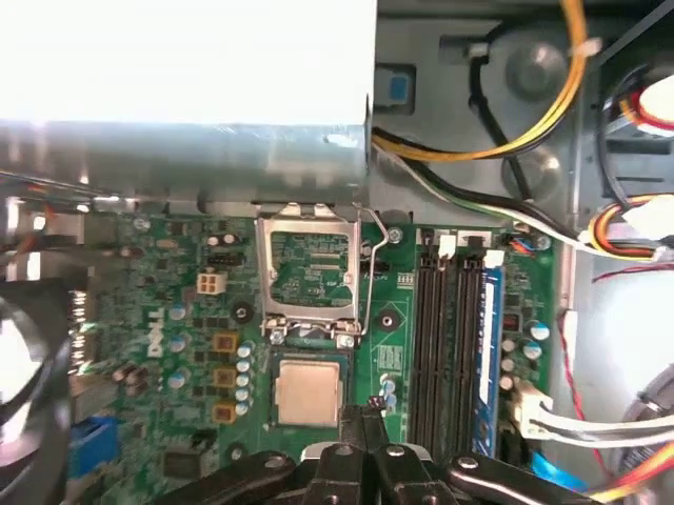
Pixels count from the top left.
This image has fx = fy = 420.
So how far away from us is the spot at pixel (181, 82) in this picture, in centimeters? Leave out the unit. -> 7.2
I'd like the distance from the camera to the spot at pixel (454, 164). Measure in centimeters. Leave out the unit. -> 21.7
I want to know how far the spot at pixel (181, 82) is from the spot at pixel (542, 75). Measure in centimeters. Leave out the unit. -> 20.5
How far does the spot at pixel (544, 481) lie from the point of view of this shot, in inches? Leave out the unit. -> 3.7
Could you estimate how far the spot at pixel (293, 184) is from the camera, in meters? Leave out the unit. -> 0.150
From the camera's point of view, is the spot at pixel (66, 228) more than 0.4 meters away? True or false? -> false
